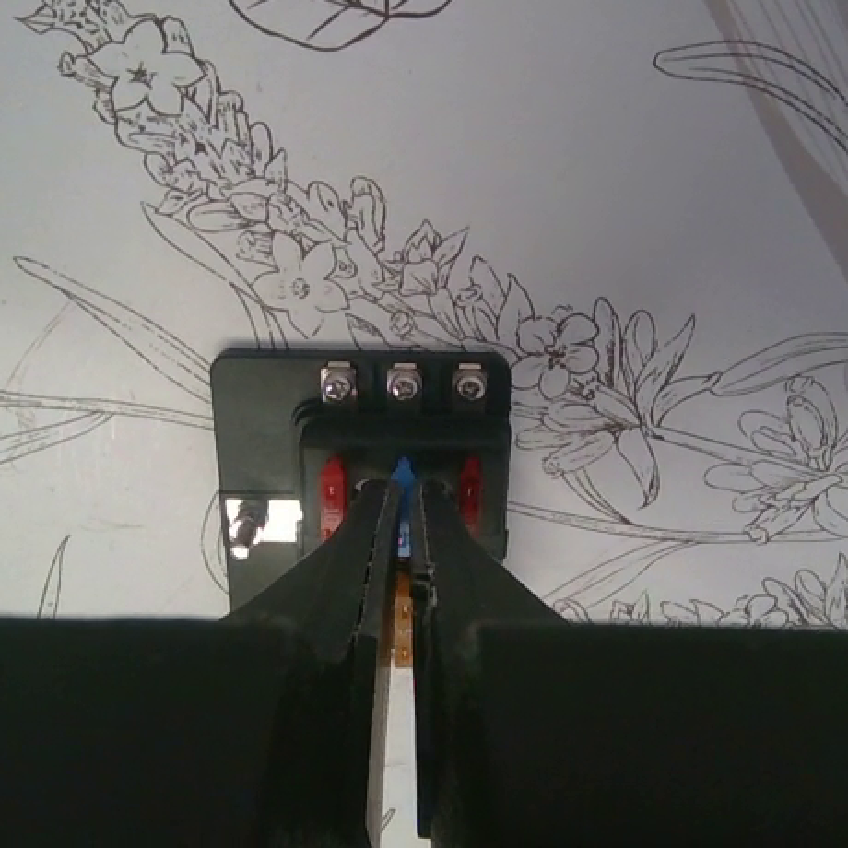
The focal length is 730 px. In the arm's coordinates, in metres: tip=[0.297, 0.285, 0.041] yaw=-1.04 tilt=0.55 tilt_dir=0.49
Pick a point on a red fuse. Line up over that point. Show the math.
Red fuse: at (334, 487)
Going straight down, the gripper lands at: (385, 466)
Error right in the picture ≈ -0.012 m
Error up in the picture ≈ -0.002 m
Picture right, in the arm's axes = (cos(yaw), sin(yaw)) = (cos(-1.04), sin(-1.04)) = (0.506, -0.862)
Picture up, in the arm's axes = (-sin(yaw), cos(yaw)) = (0.862, 0.506)
Move = error right · picture right + error up · picture up = -0.012 · (0.506, -0.862) + (-0.002) · (0.862, 0.506) = (-0.008, 0.009) m
New position = tip + move = (0.297, 0.285) + (-0.008, 0.009) = (0.289, 0.294) m
Length of the move = √((-0.008)² + 0.009²) = 0.012 m
Already lined up (within 0.02 m)? 0.012 < 0.02, so yes
